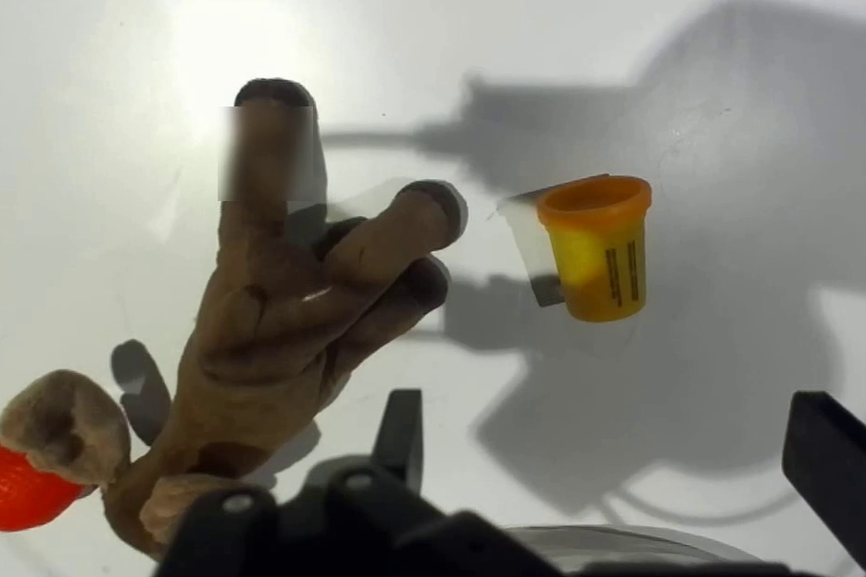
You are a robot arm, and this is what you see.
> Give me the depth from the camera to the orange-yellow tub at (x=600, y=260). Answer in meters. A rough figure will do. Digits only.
0.30
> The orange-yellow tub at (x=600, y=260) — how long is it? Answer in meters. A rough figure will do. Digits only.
0.07
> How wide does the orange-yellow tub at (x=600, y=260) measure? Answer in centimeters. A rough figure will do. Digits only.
4
